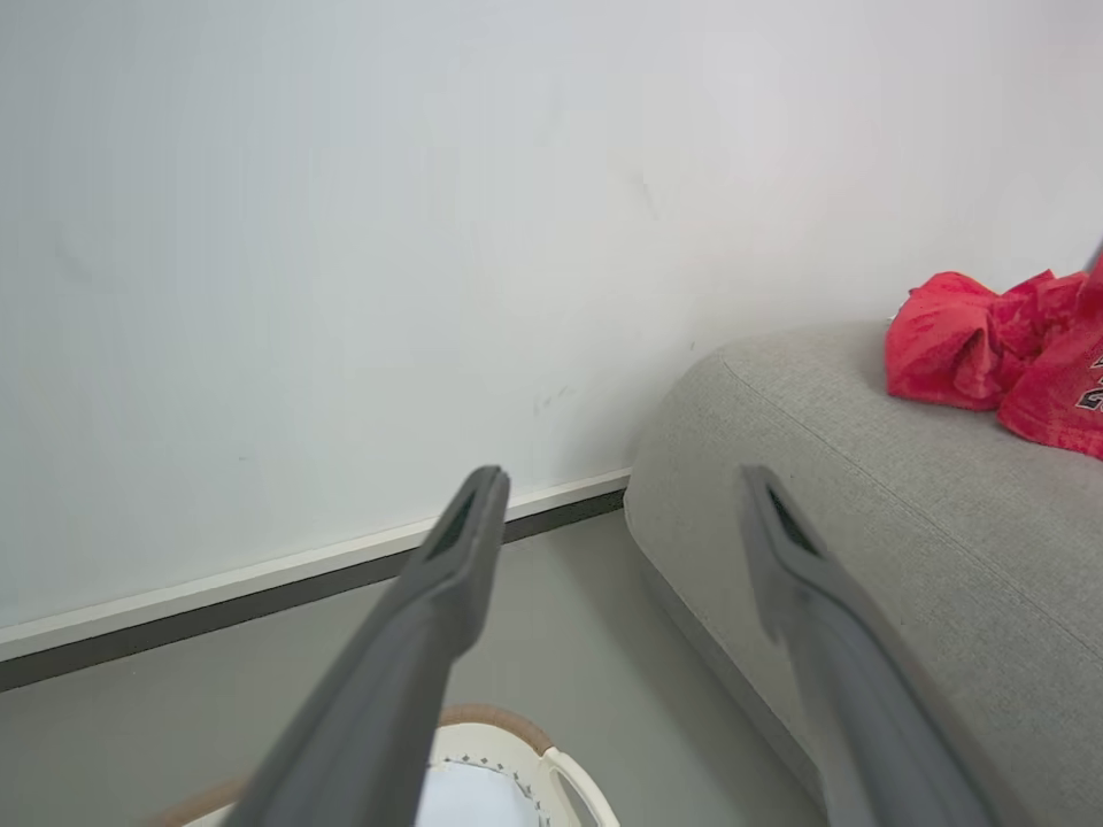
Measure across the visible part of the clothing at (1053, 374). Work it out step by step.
Real span ~ 12.5 cm
Edge pixels: (1032, 440), (1087, 274)
Span in the image = sqrt((1087 - 1032)**2 + (440 - 274)**2) = 175 px
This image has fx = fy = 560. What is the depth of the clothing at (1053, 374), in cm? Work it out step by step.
Depth = focal length * real span / span in the image = 560 * 12.5 / 175 = 40.0 cm
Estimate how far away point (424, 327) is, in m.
0.494
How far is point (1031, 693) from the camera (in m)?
0.325
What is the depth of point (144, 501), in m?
0.442
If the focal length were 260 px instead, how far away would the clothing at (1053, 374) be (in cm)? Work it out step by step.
Depth = focal length * real span / span in the image = 260 * 12.5 / 175 = 18.6 cm
